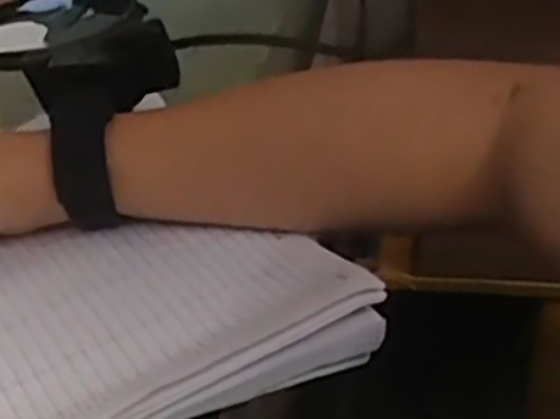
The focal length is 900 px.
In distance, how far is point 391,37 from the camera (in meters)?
1.22

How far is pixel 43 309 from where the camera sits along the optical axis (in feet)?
1.23

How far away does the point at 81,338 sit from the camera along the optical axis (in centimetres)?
35.9

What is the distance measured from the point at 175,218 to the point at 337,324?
9.7 cm

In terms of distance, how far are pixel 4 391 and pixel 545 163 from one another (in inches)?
9.39

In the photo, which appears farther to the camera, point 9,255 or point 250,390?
point 9,255

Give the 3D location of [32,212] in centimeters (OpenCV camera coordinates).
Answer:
(-10.7, 0.1, 39.1)

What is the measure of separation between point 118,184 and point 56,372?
0.09 m

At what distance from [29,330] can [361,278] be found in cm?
13.6

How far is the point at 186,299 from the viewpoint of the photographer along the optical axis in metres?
0.37

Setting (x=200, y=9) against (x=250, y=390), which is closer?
(x=250, y=390)

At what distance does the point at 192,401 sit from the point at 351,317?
0.246 ft

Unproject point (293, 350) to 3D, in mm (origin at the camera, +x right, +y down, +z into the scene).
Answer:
(5, 55, 349)

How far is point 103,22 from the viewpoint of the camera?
0.62 m

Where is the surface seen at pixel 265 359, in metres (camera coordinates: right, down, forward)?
(-0.006, 0.057, 0.343)

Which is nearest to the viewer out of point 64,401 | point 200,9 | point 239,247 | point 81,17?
point 64,401

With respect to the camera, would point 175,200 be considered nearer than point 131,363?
No

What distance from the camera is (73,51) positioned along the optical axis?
416 millimetres

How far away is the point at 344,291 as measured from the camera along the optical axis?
0.36m

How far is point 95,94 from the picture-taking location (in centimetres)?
41.5

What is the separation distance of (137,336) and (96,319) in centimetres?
1.9

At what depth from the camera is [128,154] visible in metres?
0.39

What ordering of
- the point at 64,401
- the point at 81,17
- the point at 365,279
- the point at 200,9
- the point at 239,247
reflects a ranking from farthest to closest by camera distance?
the point at 200,9 → the point at 81,17 → the point at 239,247 → the point at 365,279 → the point at 64,401
